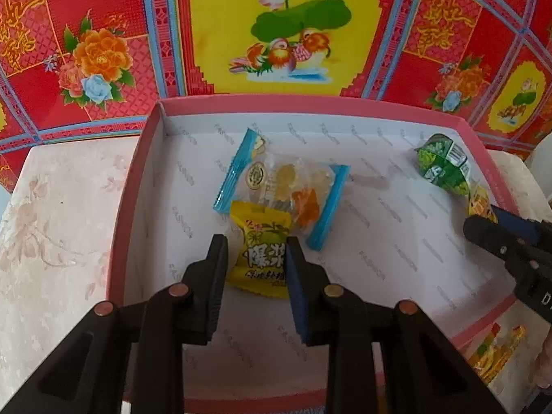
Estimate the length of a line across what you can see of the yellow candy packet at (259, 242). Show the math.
True size ≈ 4.5 cm
Edge pixels: (255, 294), (262, 205)
Size in the image = √((262 − 255)² + (294 − 205)²) = 89 px
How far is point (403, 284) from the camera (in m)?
0.12
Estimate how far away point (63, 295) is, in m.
0.10
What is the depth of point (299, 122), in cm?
18.0
